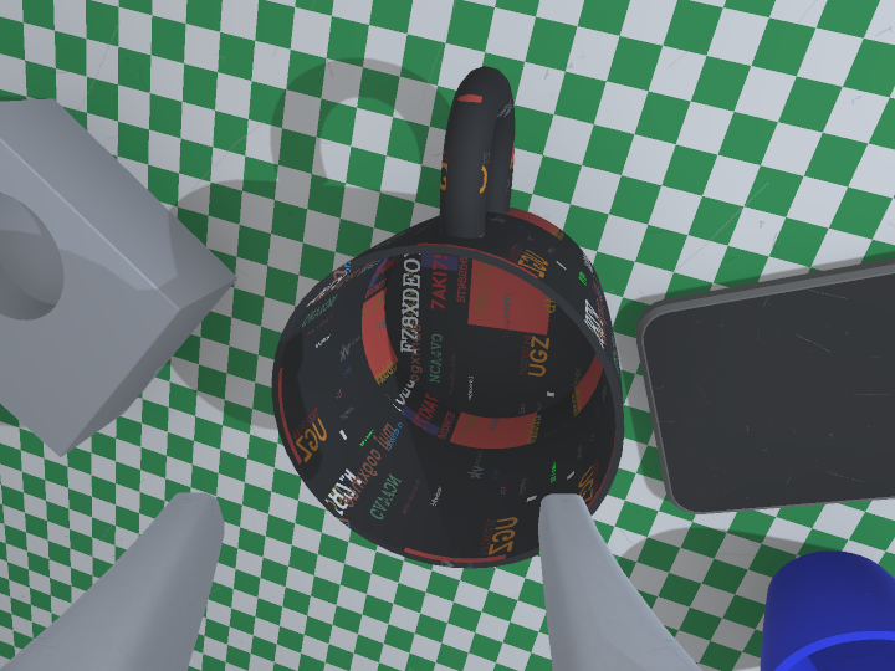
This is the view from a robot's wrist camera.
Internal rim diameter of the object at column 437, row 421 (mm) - 77mm
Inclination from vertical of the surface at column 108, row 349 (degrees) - 90 degrees
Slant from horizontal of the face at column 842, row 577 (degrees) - 76 degrees
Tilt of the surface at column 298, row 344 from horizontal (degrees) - 89 degrees
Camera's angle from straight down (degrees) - 25 degrees
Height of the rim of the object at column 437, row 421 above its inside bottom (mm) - 66mm
